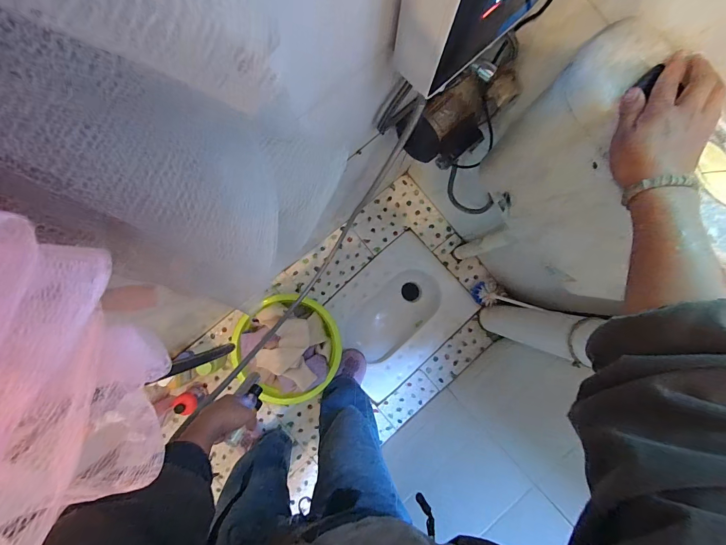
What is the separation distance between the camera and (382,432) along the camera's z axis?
1.226m

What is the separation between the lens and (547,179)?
0.514 meters

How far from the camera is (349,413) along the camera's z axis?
2.703 ft

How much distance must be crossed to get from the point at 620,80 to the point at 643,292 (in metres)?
0.232

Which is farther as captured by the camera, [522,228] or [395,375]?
[395,375]

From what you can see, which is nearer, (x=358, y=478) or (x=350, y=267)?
(x=358, y=478)

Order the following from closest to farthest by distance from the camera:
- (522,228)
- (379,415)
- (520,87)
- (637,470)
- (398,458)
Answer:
(637,470), (520,87), (522,228), (398,458), (379,415)

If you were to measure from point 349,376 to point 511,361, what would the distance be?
0.558m

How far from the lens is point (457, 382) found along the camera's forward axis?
1237mm

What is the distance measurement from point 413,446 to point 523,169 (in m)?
0.936

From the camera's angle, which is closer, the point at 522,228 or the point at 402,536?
the point at 402,536

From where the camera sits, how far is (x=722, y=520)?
0.173 meters

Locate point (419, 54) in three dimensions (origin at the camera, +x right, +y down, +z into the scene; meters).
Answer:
(0.060, -0.234, 0.357)

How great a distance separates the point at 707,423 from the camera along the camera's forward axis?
20.7cm

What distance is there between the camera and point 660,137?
31.4 cm

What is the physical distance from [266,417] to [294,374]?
10.16 inches

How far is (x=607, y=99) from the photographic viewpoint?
0.362 metres

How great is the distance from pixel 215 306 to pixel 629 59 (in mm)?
1194

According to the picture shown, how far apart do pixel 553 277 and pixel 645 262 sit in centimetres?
40.8

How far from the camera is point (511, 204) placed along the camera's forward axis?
0.630m

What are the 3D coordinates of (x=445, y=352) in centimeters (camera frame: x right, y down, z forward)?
(31.5, 30.2, 126.7)

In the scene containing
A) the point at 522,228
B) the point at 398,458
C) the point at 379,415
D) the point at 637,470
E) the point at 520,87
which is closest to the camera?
the point at 637,470

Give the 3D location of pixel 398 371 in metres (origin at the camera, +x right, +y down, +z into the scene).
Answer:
(0.134, 0.375, 1.272)
